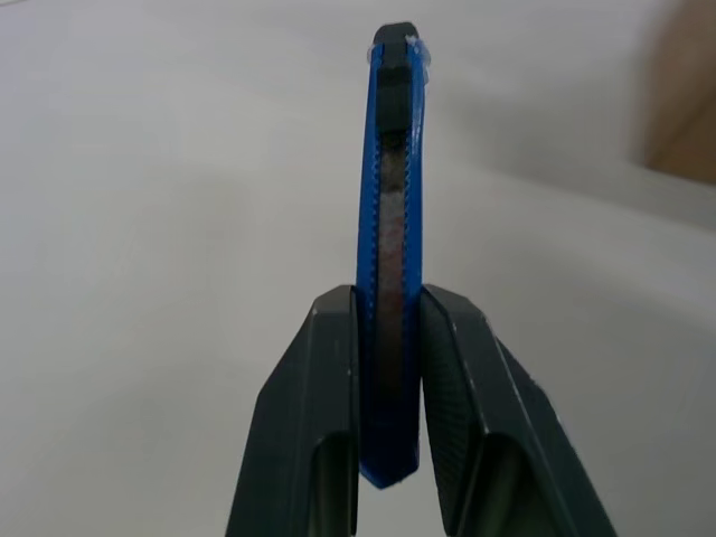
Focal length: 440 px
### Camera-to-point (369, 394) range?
about 8.4 cm

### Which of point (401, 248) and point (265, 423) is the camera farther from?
point (401, 248)

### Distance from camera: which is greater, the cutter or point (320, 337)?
the cutter

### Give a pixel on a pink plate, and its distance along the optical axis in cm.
There isn't a pink plate in this view.

